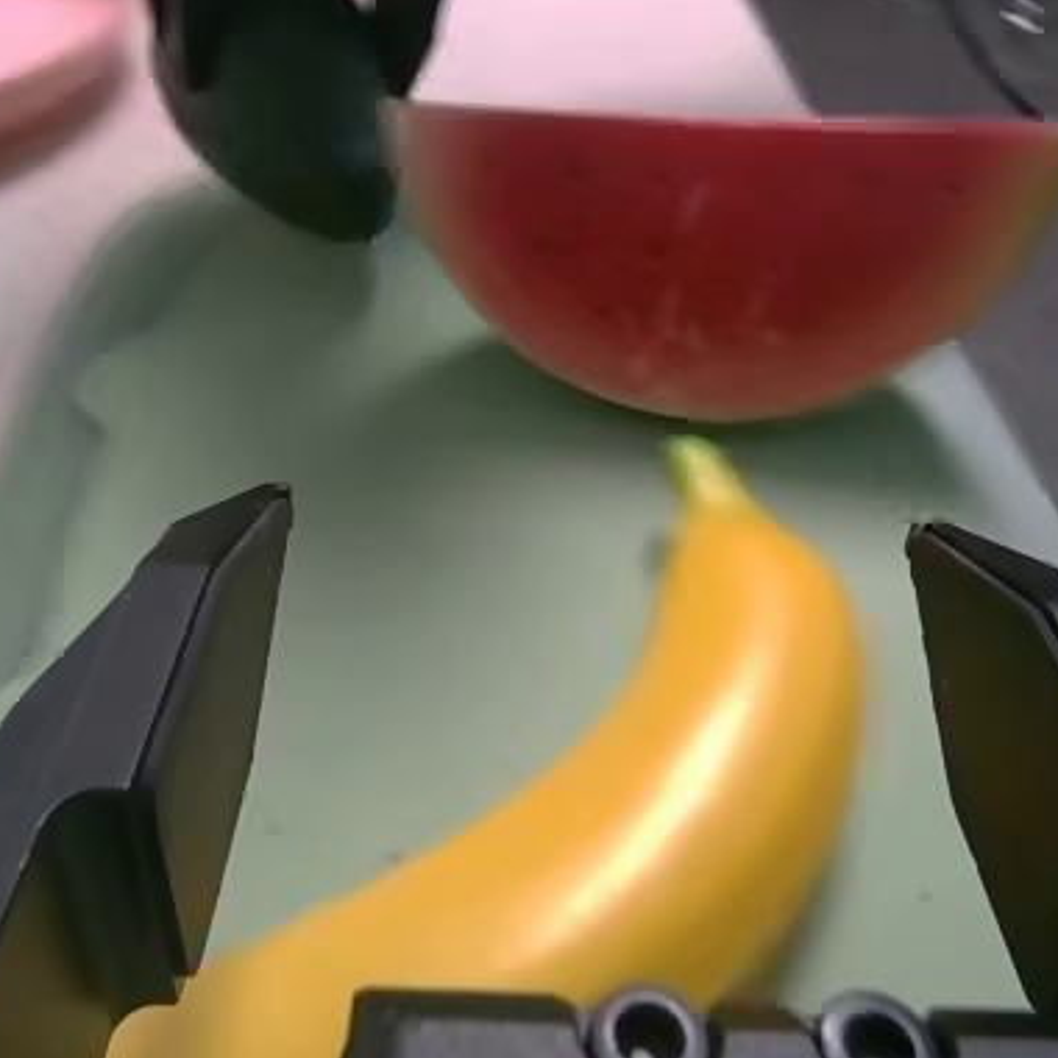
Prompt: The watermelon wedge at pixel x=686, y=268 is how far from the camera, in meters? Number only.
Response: 0.219

